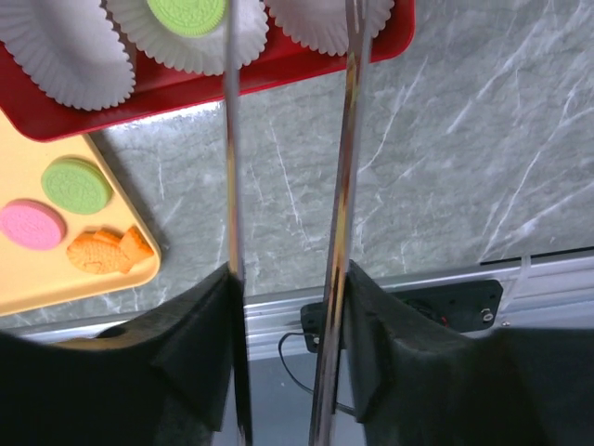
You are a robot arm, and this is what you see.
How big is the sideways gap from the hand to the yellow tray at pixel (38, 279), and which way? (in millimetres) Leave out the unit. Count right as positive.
-228
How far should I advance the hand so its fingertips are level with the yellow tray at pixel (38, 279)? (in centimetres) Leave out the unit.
8.0
